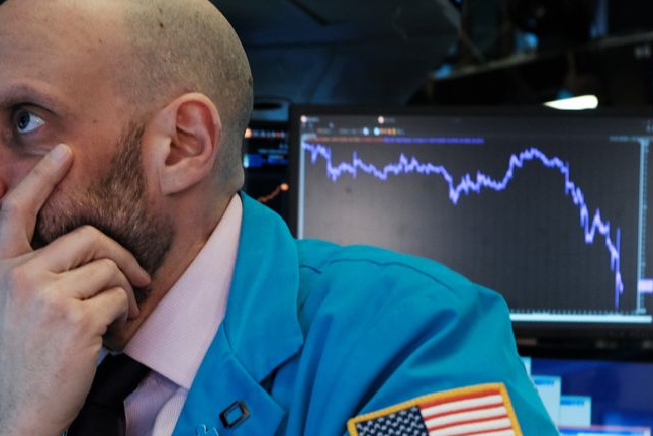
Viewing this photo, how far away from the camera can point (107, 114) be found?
1128 mm

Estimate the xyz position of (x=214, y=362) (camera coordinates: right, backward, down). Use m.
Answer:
(-0.10, -1.09, 0.13)

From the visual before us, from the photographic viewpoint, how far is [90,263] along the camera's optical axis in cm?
112

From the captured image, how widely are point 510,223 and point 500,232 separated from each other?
2 cm

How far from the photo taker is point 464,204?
2.04 meters

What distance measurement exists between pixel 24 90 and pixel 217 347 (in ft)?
0.93

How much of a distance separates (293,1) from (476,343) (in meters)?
2.05

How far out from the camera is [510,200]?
2.04 m

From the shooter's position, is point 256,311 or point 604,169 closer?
point 256,311

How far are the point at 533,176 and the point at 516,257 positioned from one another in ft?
0.43

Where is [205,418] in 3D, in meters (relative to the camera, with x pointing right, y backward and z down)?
(-0.10, -1.07, 0.17)

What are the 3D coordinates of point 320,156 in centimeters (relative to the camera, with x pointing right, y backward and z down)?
(-1, -205, -10)

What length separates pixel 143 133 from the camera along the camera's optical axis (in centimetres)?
114

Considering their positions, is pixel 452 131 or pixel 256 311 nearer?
pixel 256 311

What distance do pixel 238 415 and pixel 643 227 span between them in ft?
3.78

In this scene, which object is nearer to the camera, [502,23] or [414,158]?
[414,158]

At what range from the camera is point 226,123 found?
3.99ft

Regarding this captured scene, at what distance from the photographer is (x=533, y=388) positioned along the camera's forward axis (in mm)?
1070

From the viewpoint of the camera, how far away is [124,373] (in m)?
1.16

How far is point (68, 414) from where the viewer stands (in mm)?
1089

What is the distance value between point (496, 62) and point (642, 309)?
419 centimetres

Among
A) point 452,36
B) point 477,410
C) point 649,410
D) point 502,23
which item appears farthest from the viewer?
point 502,23

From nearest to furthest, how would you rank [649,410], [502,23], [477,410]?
[477,410]
[649,410]
[502,23]
